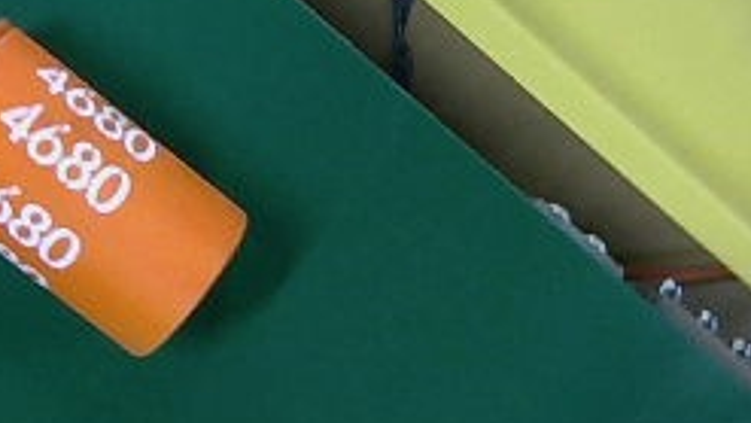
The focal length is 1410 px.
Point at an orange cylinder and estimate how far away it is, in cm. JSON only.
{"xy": [25, 156], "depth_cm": 34.5}
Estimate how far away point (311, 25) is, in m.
0.384
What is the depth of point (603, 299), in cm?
39.9
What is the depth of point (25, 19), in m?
0.372
